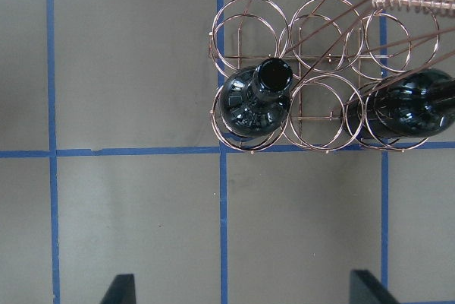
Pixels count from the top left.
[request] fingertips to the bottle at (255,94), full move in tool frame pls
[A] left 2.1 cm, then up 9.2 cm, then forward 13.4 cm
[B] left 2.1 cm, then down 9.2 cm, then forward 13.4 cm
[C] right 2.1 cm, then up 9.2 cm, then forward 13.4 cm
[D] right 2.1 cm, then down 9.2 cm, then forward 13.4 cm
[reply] C
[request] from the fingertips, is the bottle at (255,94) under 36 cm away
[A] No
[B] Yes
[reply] B
